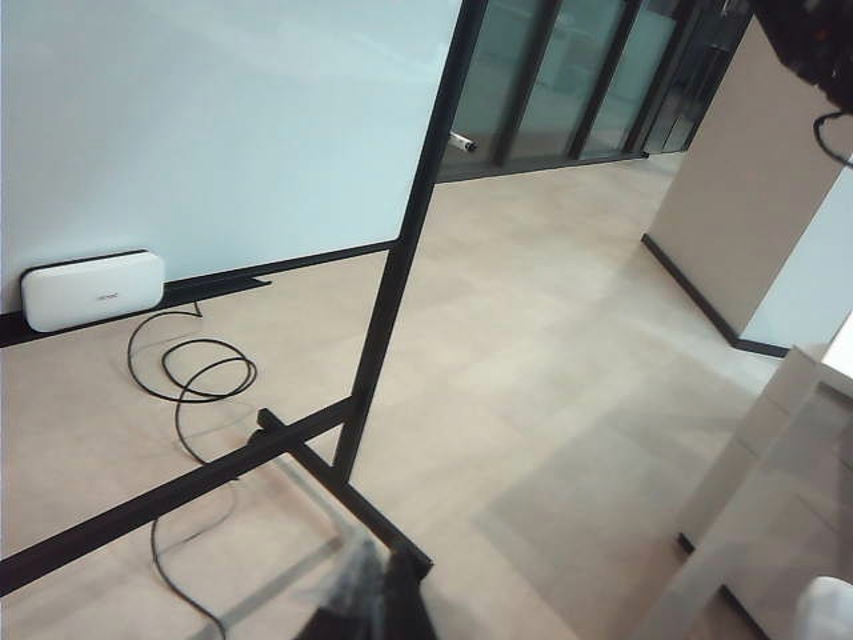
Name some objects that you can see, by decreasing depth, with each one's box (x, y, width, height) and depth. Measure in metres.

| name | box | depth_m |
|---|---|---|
| white cylindrical object | [449, 132, 28, 21] | 0.910 |
| whiteboard with black frame | [1, 0, 460, 313] | 0.619 |
| white rectangular box | [21, 251, 144, 81] | 0.561 |

